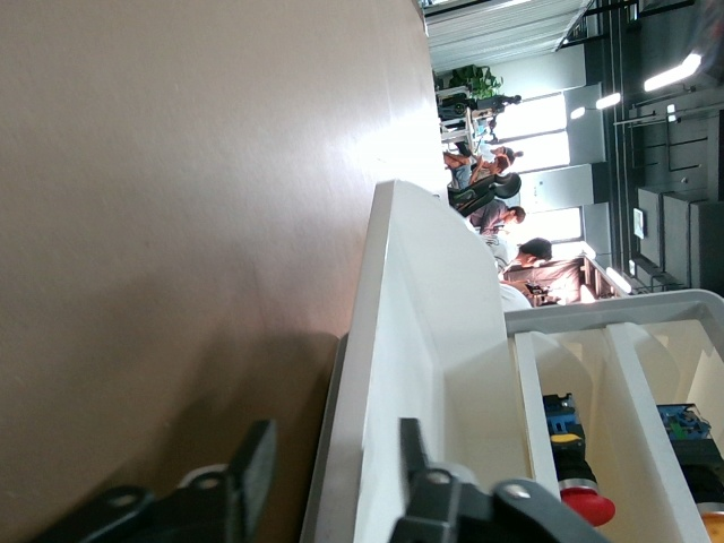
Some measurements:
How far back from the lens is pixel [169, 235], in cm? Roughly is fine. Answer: 20 centimeters
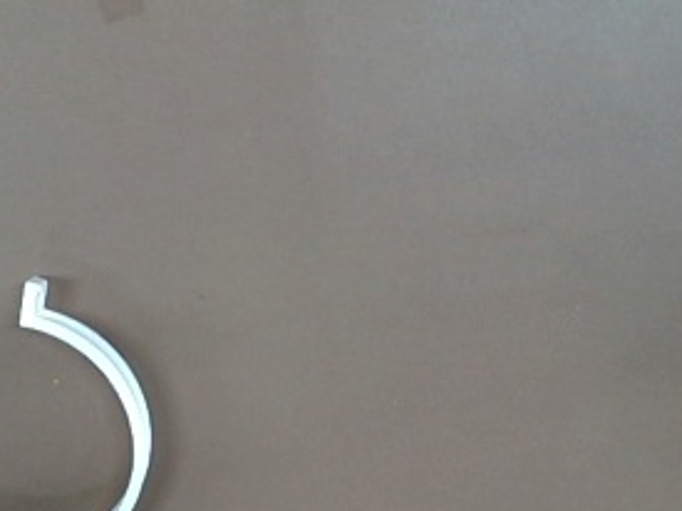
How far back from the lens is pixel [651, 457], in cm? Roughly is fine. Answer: 58 centimeters
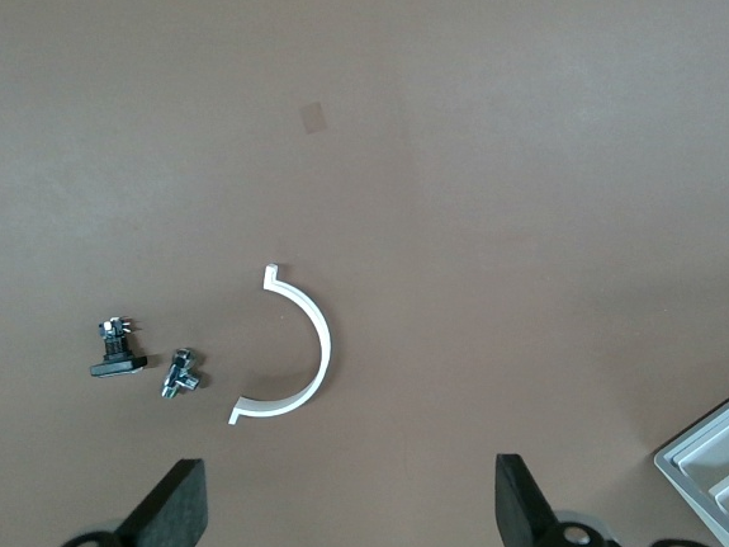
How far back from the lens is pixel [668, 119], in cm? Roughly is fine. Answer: 51 centimeters
